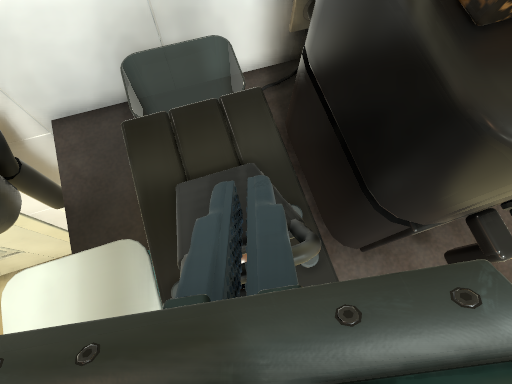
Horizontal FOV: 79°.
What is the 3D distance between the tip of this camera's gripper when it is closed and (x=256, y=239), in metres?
0.052

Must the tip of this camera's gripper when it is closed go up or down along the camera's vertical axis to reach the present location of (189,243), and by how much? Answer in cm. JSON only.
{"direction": "down", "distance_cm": 2.5}

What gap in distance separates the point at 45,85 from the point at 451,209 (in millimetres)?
573

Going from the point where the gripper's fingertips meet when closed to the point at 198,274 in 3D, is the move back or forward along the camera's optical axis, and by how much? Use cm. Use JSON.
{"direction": "back", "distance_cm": 6.0}

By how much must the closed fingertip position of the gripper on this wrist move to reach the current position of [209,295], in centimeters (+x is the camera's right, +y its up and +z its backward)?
(-0.7, -2.6, 6.8)

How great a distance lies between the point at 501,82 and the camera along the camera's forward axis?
0.180 metres

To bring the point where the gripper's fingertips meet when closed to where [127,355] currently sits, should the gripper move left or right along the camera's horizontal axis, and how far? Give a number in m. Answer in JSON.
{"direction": "left", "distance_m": 0.019}

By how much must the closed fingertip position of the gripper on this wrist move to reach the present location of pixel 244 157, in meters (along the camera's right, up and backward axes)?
(-0.005, 0.032, -0.119)

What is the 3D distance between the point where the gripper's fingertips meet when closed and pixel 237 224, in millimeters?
26

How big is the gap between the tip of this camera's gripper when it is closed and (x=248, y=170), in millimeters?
92

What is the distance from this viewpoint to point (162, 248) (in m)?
0.244

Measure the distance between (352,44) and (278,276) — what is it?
25.9 centimetres

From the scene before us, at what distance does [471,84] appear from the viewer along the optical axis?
184 mm

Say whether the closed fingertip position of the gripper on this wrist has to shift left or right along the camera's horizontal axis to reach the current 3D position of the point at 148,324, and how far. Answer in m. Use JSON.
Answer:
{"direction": "left", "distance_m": 0.017}

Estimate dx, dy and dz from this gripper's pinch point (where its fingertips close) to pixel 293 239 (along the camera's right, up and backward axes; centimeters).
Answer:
(3.6, -3.6, -9.8)

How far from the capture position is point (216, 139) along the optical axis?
0.276m

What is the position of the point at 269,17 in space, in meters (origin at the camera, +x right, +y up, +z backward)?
(0.022, 0.284, -0.507)

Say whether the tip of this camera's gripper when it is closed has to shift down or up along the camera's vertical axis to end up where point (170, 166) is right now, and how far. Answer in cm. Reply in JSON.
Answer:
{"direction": "up", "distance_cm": 2.4}

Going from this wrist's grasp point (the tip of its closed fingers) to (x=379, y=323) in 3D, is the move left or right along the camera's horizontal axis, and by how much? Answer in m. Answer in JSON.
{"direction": "right", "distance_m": 0.027}

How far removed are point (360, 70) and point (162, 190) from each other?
20.3cm
